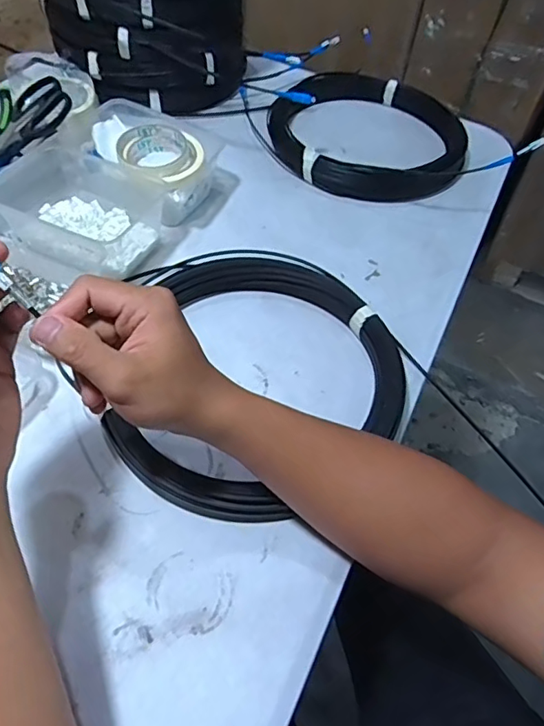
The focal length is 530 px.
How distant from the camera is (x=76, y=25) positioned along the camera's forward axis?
69.7 centimetres

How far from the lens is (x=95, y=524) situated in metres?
0.433

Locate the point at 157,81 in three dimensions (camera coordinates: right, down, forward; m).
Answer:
(-0.160, -0.393, 0.740)

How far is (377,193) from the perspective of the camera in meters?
0.677

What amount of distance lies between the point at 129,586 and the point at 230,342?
250mm

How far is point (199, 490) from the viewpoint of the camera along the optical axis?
42.7cm

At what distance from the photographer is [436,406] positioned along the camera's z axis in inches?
53.88

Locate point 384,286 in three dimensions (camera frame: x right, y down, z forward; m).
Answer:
(0.130, -0.089, 0.613)

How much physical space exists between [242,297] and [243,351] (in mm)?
75

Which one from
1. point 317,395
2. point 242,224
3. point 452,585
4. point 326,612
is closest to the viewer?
point 452,585

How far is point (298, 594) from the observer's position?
15.90 inches

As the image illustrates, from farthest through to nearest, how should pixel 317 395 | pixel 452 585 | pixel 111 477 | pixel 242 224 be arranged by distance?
pixel 242 224
pixel 317 395
pixel 111 477
pixel 452 585

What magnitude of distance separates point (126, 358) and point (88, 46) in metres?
0.606

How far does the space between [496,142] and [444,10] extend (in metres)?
0.636

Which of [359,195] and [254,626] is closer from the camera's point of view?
[254,626]

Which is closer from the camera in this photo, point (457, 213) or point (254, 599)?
point (254, 599)

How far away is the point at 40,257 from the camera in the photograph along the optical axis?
0.598 meters

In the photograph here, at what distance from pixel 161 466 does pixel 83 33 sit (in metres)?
0.602

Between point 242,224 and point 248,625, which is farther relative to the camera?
point 242,224

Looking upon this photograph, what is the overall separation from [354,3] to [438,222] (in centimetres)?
92.1

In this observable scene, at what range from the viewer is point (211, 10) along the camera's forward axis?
0.825 m

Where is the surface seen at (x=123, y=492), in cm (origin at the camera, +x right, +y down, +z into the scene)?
(-12.6, 11.0, 45.0)

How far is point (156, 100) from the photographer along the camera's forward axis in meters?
0.763
